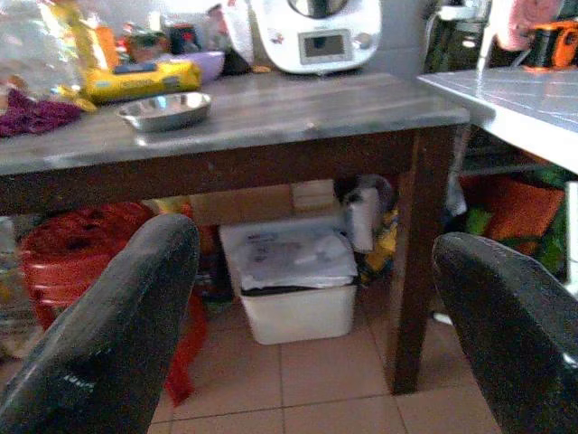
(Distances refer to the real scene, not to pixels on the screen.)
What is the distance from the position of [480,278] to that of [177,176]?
0.522 m

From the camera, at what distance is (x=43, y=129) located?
2.023ft

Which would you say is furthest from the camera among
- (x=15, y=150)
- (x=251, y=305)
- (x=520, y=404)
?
(x=251, y=305)

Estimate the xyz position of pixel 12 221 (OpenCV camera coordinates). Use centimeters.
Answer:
(-82.5, 1.5, 106.2)

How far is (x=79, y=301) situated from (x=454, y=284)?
0.082 meters

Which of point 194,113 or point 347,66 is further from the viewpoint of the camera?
point 347,66

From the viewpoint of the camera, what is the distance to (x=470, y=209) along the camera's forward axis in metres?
0.995

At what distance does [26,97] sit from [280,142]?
0.509 meters

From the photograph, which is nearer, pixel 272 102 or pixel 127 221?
pixel 272 102

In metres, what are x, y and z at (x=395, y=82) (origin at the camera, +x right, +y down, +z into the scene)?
(0.203, -0.266, 0.722)

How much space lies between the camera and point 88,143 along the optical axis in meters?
0.537

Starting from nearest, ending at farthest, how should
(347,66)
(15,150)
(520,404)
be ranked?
(520,404) → (15,150) → (347,66)

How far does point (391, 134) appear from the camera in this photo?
53.8cm

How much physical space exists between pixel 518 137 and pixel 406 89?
0.236 meters

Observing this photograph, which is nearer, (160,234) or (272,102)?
(160,234)

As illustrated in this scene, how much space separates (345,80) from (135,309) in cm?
78.4

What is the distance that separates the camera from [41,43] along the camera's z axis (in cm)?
97.4

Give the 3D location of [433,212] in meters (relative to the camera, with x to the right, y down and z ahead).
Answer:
(0.237, -0.008, 0.618)

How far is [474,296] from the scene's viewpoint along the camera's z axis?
0.081 meters

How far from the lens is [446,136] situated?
545 mm

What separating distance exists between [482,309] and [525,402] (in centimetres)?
1.8

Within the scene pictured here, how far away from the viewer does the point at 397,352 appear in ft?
2.679

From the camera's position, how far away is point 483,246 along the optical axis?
0.279 feet
